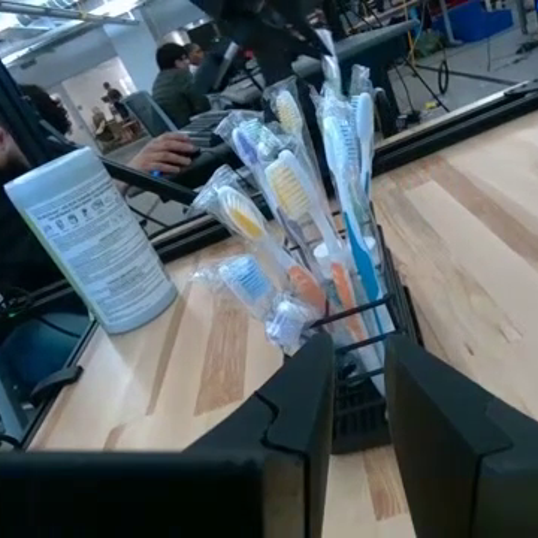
1. How far would the fingers have to move in a straight line to touch the toothbrush at pixel 238,206, in mm? Number only.
136
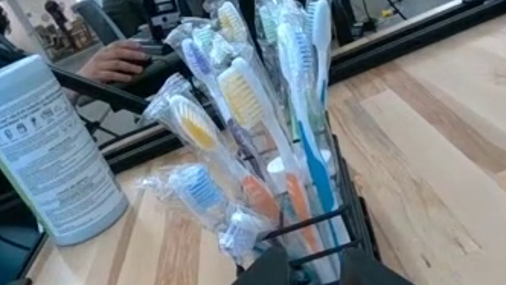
2. How far would the fingers have to move in a straight line to touch the toothbrush at pixel 194,121, in mm? Number only.
139
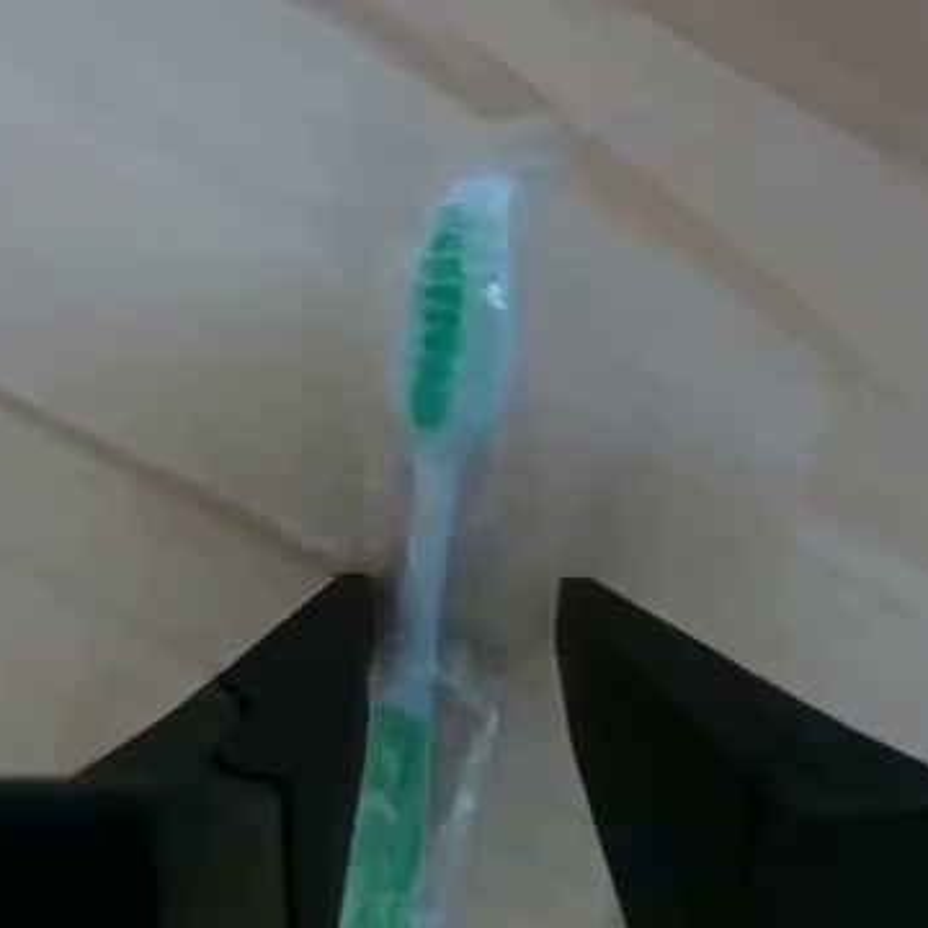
3. How far would the fingers have to move in a straight line to touch the toothbrush at pixel 449,372, in mm? Number only.
31
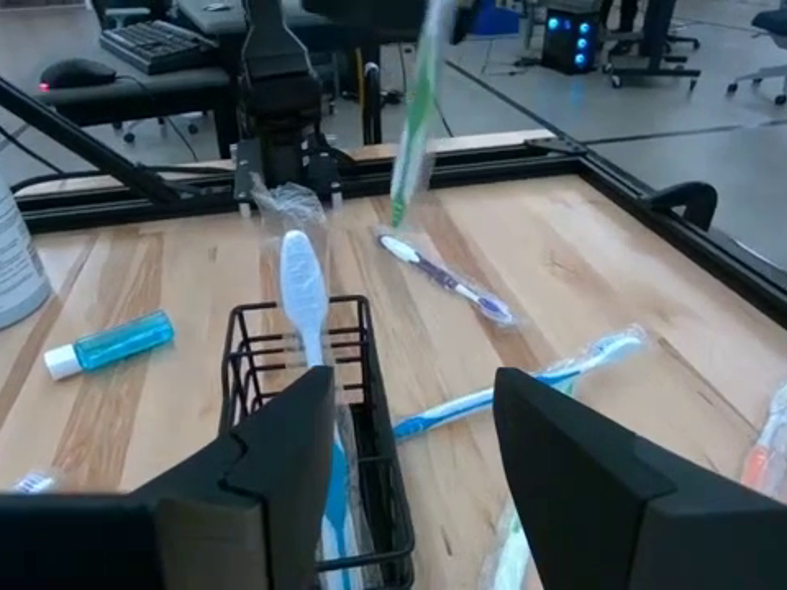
4. How far would the fingers have to move in a straight line to touch the translucent blue bottle at pixel 99,349, in mm? Number only.
355
